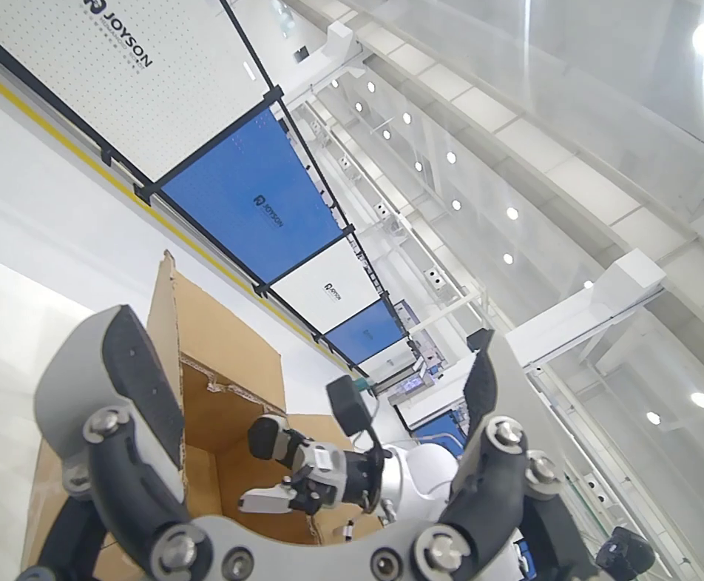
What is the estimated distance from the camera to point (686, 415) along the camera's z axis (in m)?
7.04

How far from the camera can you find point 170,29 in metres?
1.81

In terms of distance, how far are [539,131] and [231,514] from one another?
381.67 inches

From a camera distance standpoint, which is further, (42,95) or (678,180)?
(678,180)

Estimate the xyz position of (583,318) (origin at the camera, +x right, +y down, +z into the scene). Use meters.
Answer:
(4.402, 0.546, 7.084)

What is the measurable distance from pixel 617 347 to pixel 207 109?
9073mm

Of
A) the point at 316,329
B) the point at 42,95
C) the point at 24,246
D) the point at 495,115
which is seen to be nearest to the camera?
the point at 24,246

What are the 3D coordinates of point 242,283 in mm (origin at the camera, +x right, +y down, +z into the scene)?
(-1044, -76, 3331)

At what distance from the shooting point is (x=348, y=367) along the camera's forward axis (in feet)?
19.04

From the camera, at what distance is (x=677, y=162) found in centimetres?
668.6

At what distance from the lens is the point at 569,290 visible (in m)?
8.10

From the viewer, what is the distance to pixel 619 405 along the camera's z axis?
8137mm

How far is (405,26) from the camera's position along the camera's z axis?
30.202 feet

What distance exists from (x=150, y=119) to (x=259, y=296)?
1901mm

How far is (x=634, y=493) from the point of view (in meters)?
7.31

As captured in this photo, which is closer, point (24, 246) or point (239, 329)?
point (239, 329)

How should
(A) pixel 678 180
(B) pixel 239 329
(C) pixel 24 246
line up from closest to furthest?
(B) pixel 239 329 < (C) pixel 24 246 < (A) pixel 678 180

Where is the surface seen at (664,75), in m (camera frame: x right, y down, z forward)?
(5.250, -3.628, 6.122)

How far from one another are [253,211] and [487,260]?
7612 millimetres

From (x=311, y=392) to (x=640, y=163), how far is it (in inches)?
309.81

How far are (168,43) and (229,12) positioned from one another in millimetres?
366

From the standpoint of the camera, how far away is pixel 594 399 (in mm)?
8296
